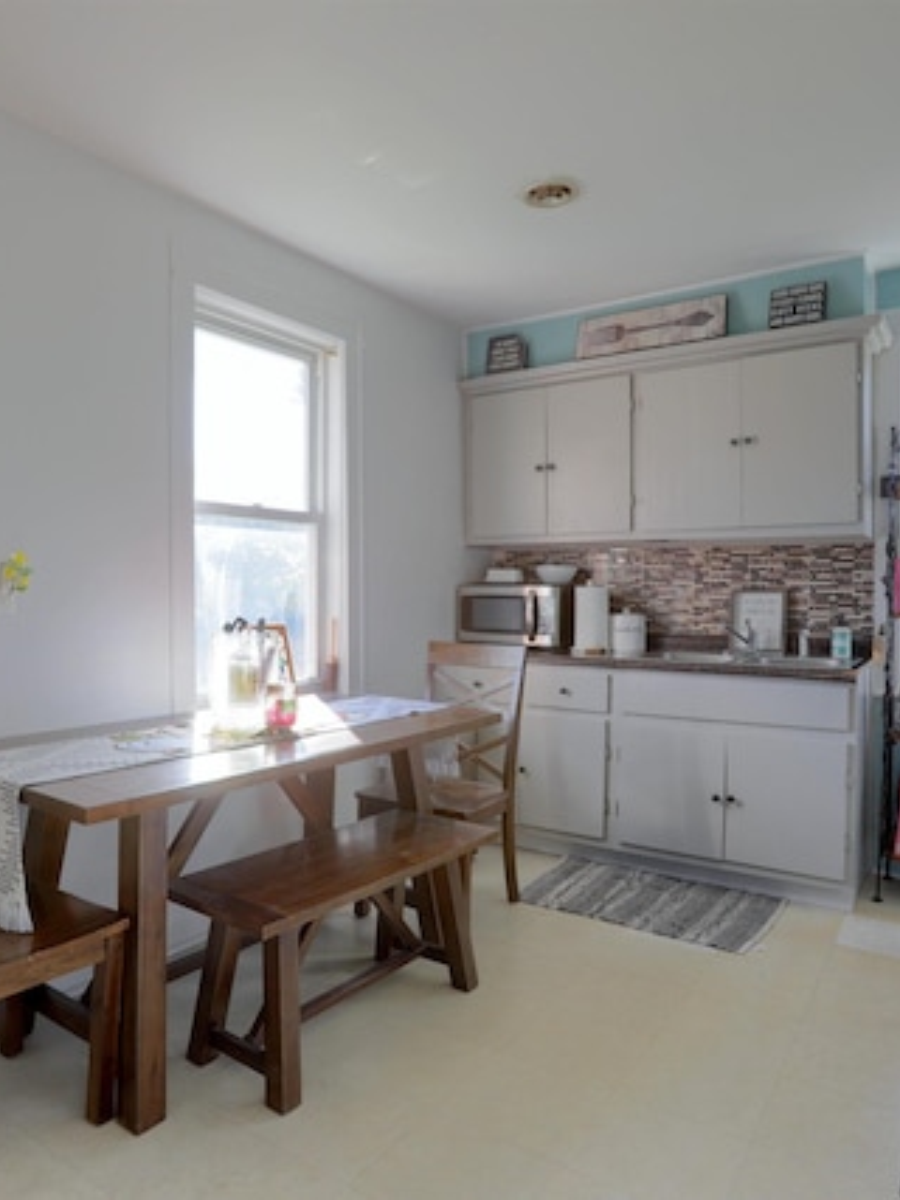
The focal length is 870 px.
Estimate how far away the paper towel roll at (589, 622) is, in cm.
393.9
